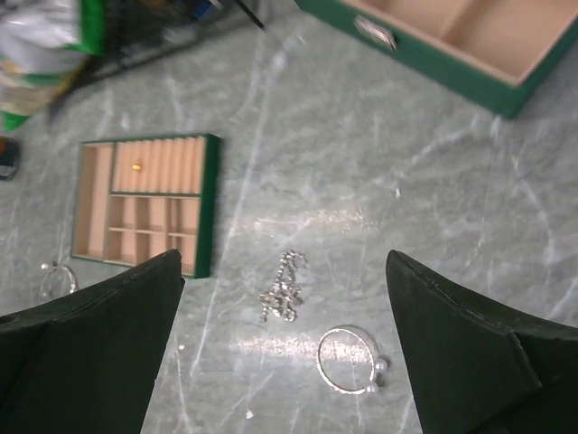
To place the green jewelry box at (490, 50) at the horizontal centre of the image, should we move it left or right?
left
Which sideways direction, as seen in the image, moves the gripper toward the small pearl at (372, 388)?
right
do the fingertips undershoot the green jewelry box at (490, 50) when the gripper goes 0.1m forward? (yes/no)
yes
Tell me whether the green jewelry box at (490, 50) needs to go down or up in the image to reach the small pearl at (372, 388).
down
